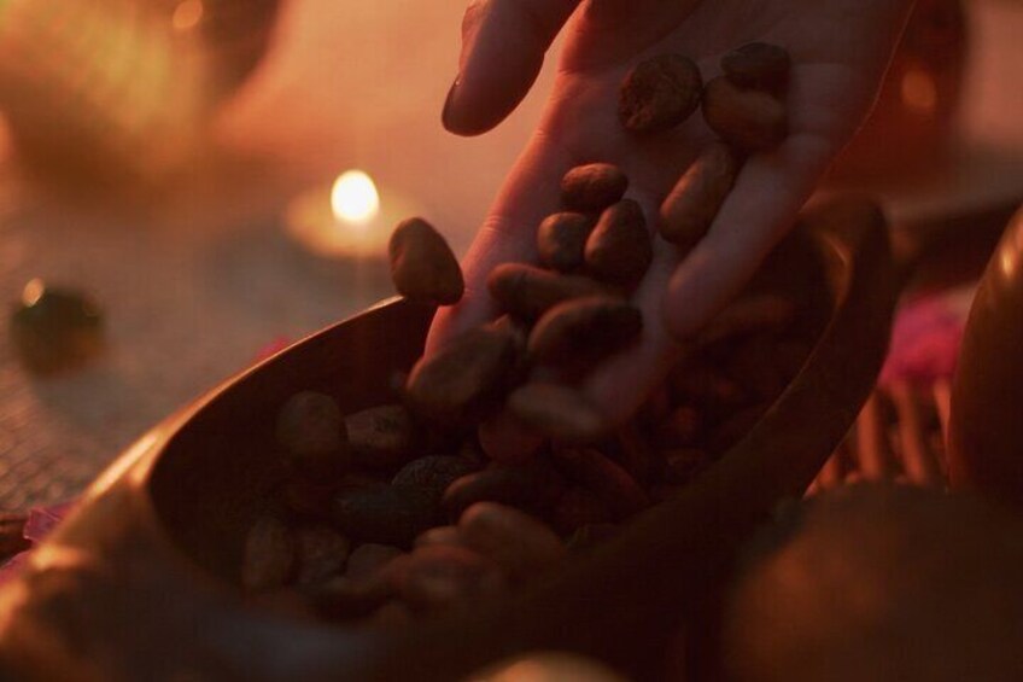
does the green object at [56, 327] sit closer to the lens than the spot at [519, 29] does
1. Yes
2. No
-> 2
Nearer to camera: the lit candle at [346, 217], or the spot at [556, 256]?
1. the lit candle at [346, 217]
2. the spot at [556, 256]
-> 2
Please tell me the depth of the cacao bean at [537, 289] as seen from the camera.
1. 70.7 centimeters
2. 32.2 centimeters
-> 2
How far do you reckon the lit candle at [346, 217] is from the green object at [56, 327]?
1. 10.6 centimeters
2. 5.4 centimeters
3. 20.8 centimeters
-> 1
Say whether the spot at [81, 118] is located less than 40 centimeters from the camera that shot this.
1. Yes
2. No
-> 2
